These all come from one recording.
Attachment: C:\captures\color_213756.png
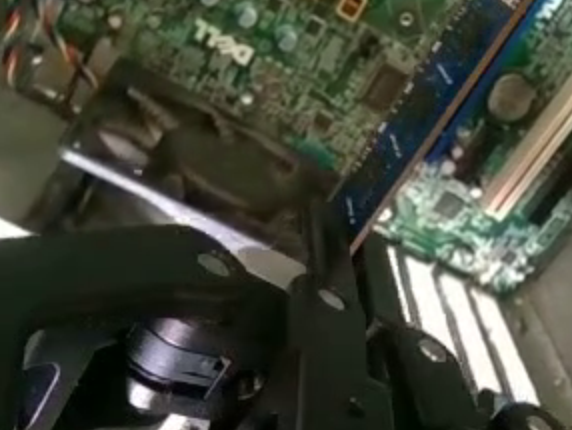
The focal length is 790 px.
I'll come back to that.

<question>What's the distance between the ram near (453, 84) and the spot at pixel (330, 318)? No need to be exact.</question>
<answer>approx 6 cm</answer>
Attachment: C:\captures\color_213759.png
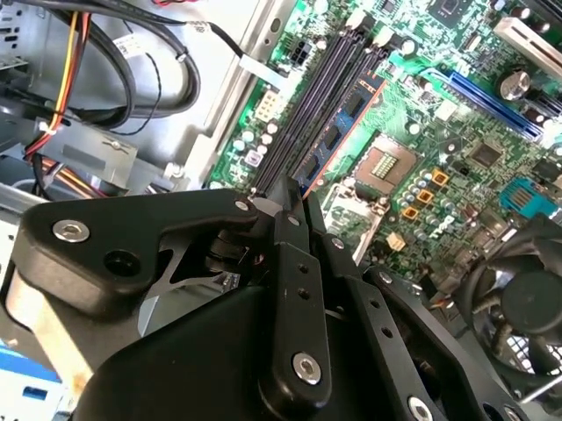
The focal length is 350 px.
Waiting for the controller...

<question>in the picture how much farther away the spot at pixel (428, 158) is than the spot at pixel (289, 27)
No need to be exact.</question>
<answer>About 5 cm.</answer>
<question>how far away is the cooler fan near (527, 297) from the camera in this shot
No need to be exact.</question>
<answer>23 cm or so.</answer>
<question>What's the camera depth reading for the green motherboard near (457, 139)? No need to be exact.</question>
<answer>That's 27 cm.</answer>
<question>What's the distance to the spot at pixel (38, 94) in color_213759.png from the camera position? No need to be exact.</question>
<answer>Close to 25 cm.</answer>
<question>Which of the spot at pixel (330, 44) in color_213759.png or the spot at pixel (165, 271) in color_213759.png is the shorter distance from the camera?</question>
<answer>Going with the spot at pixel (165, 271) in color_213759.png.</answer>
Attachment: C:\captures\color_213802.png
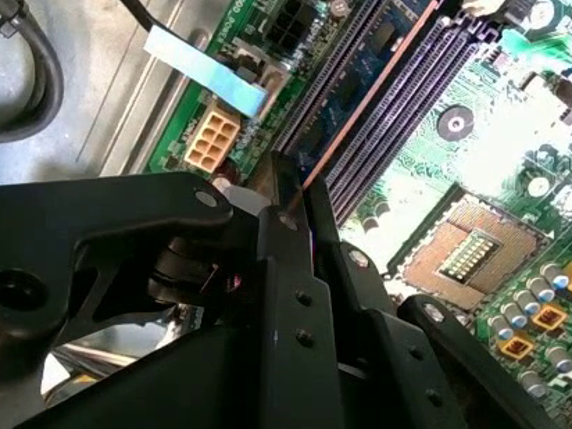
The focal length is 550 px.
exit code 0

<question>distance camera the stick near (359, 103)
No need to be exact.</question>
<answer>Depth: 17 cm.</answer>
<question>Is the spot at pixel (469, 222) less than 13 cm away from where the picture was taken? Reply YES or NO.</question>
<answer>NO</answer>
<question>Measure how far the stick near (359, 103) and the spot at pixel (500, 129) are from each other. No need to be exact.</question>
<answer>About 5 cm, straight-line.</answer>
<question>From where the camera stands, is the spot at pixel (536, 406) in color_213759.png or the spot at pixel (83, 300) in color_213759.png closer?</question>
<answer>Pretty sure it's the spot at pixel (83, 300) in color_213759.png.</answer>
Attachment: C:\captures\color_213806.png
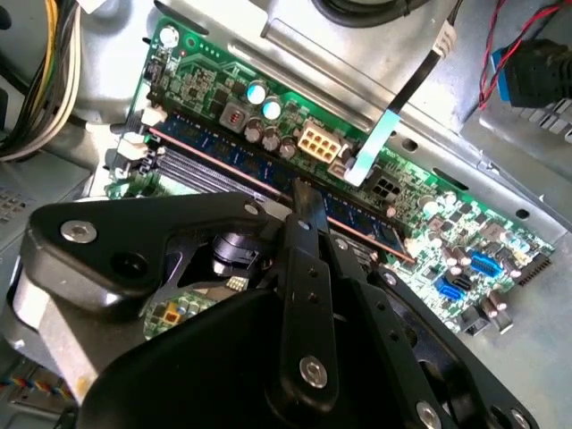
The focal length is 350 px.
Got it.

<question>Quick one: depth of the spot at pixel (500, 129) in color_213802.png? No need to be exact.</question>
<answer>Roughly 18 cm from the viewpoint.</answer>
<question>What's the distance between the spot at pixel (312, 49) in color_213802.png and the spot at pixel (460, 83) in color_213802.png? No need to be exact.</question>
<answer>Roughly 5 cm in a straight line.</answer>
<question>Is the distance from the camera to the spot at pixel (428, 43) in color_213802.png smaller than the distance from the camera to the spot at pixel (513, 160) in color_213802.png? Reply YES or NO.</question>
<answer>YES</answer>
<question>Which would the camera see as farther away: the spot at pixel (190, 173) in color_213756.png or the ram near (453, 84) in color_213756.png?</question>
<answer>The spot at pixel (190, 173) in color_213756.png sits farther back.</answer>
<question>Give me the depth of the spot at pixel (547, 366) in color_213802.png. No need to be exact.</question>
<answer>Around 24 cm.</answer>
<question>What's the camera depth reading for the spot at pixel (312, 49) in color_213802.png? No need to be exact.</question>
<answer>It's 16 cm away.</answer>
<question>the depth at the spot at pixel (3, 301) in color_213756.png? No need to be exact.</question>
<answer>8 cm, roughly.</answer>
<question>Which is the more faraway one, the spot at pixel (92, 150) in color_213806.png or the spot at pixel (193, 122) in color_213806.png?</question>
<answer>The spot at pixel (92, 150) in color_213806.png is further.</answer>
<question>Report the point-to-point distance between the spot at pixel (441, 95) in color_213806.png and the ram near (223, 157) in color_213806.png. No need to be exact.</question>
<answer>My estimate is 11 cm.</answer>
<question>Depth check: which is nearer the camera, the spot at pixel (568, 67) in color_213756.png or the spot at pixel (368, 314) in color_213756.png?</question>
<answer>The spot at pixel (368, 314) in color_213756.png is closest.</answer>
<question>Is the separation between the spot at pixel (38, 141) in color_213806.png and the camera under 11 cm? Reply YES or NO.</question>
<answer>NO</answer>
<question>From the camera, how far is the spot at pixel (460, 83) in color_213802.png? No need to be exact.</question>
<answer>About 17 cm.</answer>
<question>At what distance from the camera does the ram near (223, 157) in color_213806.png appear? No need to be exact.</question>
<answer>The ram near (223, 157) in color_213806.png sits about 15 cm away.</answer>
